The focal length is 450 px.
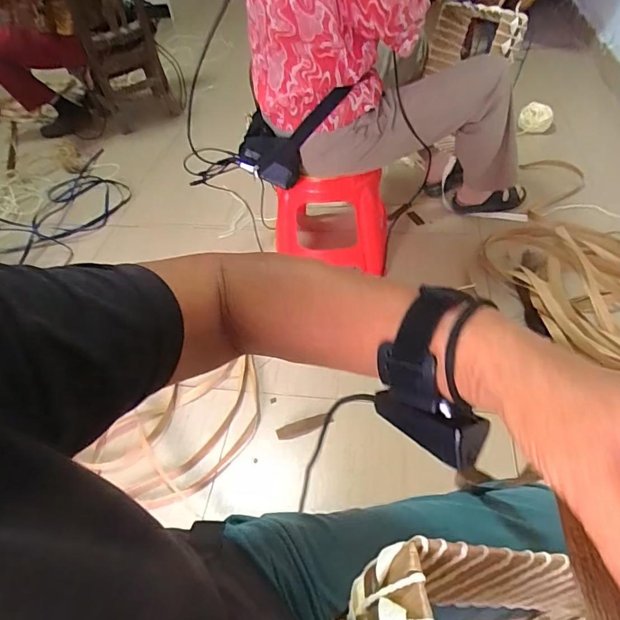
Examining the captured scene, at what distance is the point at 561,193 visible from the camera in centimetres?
140.0

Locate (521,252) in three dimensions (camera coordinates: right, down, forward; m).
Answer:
(0.596, -0.162, 1.265)

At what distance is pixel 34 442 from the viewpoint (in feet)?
0.688

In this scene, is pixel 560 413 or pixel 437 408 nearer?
pixel 560 413

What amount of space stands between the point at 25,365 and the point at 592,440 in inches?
9.83

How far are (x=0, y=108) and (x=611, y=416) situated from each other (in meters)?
2.736

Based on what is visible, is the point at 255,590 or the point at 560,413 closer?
the point at 560,413

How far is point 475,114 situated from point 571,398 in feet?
3.318

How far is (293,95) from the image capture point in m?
0.909

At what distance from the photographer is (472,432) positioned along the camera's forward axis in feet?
0.862

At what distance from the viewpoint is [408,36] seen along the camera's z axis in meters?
0.844

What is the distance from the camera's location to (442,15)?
1144 mm

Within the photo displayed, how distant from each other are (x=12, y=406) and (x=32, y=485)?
3.7 cm

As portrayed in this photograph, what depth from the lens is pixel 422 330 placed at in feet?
0.803

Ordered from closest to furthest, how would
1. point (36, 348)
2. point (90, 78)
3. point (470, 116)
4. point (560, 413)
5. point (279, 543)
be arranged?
point (560, 413)
point (36, 348)
point (279, 543)
point (470, 116)
point (90, 78)

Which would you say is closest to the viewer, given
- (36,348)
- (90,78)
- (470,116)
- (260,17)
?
(36,348)

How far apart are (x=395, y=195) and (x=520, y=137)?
0.478 meters

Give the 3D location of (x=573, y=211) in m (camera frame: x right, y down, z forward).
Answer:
(0.794, -0.296, 1.352)

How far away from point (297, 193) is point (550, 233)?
27.44 inches

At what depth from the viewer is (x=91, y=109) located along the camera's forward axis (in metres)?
2.140

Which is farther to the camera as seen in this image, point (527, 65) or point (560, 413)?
point (527, 65)

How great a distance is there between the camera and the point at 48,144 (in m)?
1.932

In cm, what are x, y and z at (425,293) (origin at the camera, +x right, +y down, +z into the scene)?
(6.3, -0.9, 24.5)
